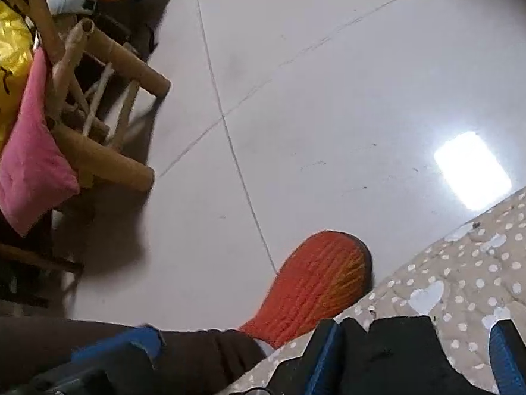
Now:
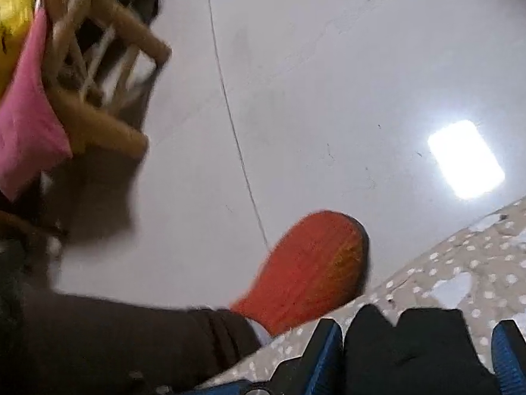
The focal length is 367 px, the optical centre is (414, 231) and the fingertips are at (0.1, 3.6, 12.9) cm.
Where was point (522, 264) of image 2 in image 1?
[490, 268]
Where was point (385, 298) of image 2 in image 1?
[368, 309]
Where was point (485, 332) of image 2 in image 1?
[458, 334]
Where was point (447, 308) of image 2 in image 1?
[420, 315]
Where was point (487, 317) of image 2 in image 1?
[457, 320]
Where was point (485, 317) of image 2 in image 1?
[455, 320]
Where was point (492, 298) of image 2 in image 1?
[462, 302]
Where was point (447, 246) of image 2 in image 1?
[424, 257]
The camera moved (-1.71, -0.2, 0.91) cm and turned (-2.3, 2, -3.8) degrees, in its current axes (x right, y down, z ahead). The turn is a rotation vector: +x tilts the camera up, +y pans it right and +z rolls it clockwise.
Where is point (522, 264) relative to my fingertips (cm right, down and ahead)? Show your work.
Same point in image 1: (490, 268)
Lens distortion: small
Without the rotation = (490, 268) rotated by (2.3, -2, 3.8) degrees = (474, 257)
Disparity in x = 474 - 522 = -48 px
Pixels from centre = 474 - 414 = 60 px
Depth = (focal length * move right - pixels from centre * move ahead) / disparity = (367 * (-1.71) - 60 * 0.91) / (-48) = (-627.57 - 54.6) / (-48) = -682.17 / (-48) = 14.2 cm
Right of the camera = (x - centre x) * depth / focal length = (522 - 414) * 14.2 / 367 = 4.2 cm
Down from the camera = (y - centre y) * depth / focal length = (264 - 231) * 14.2 / 367 = 1.3 cm
From the fingertips = (right, down, depth) - fingertips = (4.2, 1.3, 14.2) - (0.1, 3.6, 12.9) = (4.1, -2.3, 1.3) cm
Would closing now pinch that exact spot? no
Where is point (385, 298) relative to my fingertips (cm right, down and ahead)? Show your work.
Same point in image 1: (368, 309)
Lens distortion: small
Without the rotation = (368, 309) rotated by (2.3, -2, 3.8) degrees = (351, 290)
Disparity in x = 351 - 385 = -34 px
Pixels from centre = 351 - 414 = -63 px
Depth = (focal length * move right - pixels from centre * move ahead) / disparity = (367 * (-1.71) - (-63) * 0.91) / (-34) = (-627.57 - (-57.33)) / (-34) = -570.24 / (-34) = 16.8 cm
Right of the camera = (x - centre x) * depth / focal length = (385 - 414) * 16.8 / 367 = -1.3 cm
Down from the camera = (y - centre y) * depth / focal length = (298 - 231) * 16.8 / 367 = 3.1 cm
From the fingertips = (right, down, depth) - fingertips = (-1.3, 3.1, 16.8) - (0.1, 3.6, 12.9) = (-1.4, -0.5, 3.9) cm
Would closing now pinch that exact spot? no
